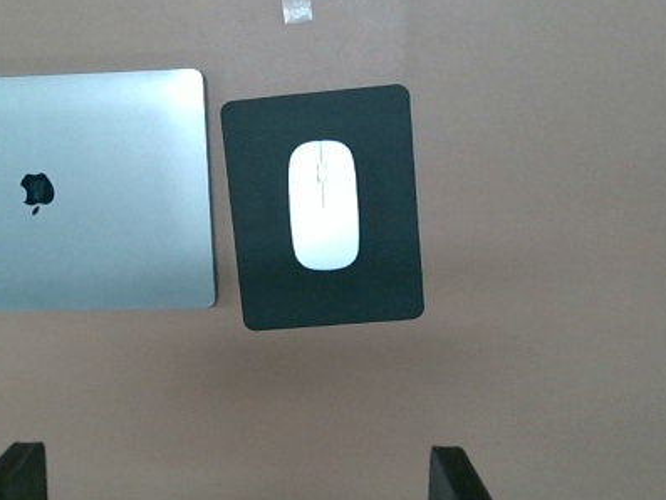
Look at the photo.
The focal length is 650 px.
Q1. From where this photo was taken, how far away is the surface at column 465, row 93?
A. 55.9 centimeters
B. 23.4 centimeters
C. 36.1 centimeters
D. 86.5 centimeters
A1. A

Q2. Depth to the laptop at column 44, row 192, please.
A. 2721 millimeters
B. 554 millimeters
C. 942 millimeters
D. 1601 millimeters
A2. B

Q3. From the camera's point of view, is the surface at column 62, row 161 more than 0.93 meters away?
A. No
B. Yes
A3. A

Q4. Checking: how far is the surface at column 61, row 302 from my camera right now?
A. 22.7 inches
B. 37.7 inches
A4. A

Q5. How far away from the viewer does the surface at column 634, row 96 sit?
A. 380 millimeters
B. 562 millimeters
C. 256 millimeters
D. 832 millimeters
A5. B

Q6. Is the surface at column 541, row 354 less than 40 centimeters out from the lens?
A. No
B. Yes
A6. A

